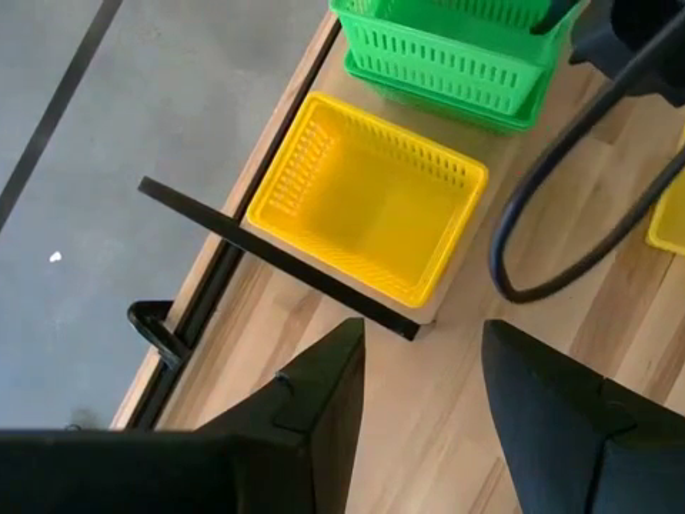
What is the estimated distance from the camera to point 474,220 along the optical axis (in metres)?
0.423

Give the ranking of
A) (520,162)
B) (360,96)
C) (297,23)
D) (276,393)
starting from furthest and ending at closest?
(297,23) → (360,96) → (520,162) → (276,393)

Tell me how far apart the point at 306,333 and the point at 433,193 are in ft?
0.601

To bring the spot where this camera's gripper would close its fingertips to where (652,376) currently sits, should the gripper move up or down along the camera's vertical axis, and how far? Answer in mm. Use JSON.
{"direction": "down", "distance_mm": 83}

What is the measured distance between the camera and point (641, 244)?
38.4 centimetres

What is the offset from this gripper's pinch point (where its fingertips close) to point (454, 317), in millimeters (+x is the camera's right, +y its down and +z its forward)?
(83, 36, 315)

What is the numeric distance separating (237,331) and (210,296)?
0.149ft

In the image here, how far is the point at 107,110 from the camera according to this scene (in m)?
1.652

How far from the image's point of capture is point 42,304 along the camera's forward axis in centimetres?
163.1

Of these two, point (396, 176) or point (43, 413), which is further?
point (43, 413)

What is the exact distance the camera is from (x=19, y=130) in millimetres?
1748

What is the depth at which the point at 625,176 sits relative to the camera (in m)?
0.394

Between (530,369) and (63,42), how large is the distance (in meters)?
2.102

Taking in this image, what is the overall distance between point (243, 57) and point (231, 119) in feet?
0.678

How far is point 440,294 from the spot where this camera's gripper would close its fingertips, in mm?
321

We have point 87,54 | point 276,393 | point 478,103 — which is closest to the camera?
point 276,393

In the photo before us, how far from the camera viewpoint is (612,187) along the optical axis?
0.396 m

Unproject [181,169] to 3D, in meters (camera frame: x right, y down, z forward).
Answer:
(-0.510, -0.281, 1.543)

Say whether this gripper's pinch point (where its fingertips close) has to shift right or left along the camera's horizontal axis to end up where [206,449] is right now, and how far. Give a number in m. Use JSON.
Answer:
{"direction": "left", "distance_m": 0.032}

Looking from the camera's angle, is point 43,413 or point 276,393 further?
point 43,413

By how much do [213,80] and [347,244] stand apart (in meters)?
1.320

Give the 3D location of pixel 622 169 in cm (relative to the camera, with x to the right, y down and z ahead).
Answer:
(25.5, -8.0, 39.6)

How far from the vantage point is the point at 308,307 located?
46.4 cm

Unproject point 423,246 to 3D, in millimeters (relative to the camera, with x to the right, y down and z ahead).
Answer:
(74, -10, 419)

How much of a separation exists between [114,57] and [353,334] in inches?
74.53

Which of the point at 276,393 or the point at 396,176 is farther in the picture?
the point at 396,176

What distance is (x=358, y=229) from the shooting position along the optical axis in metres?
0.431
